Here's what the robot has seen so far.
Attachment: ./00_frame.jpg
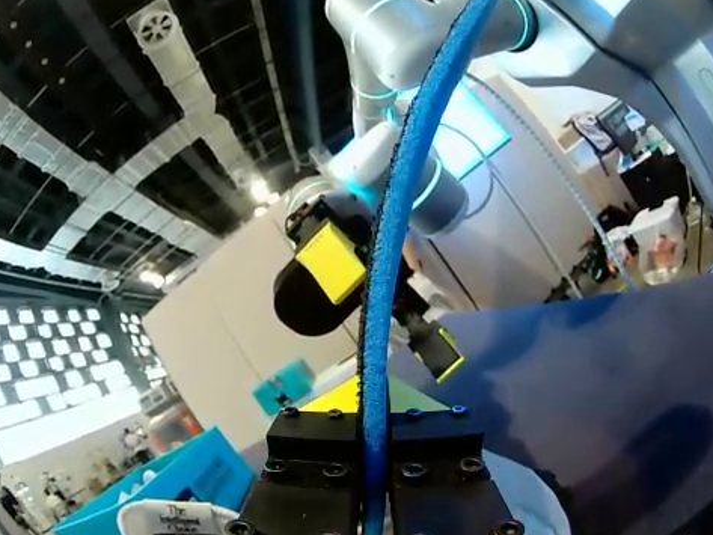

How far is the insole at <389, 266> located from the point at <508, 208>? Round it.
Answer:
About 243 cm
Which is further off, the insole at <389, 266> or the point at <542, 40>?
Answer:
The point at <542, 40>
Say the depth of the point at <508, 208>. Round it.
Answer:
About 218 cm
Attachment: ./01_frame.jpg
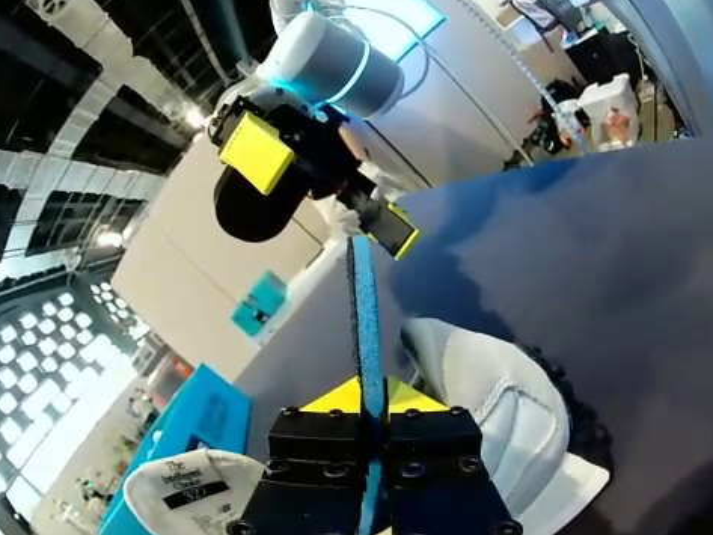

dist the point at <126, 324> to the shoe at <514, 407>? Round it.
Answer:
About 684 cm
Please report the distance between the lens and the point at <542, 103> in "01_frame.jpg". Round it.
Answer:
About 188 cm
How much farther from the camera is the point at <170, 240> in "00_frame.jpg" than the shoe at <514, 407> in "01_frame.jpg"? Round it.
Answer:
552 cm
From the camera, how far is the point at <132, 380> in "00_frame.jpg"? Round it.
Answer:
About 500 cm
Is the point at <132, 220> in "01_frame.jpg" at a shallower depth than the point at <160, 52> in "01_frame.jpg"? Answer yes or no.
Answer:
No
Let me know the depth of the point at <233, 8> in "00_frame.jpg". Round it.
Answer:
About 286 cm
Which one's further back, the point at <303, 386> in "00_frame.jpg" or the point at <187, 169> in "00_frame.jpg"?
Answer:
The point at <187, 169> in "00_frame.jpg"
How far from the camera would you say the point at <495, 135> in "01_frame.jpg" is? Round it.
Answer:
About 213 cm
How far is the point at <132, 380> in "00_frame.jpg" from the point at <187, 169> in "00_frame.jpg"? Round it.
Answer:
About 431 cm
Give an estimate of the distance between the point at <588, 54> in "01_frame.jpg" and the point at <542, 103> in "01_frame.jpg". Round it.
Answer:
About 58 cm
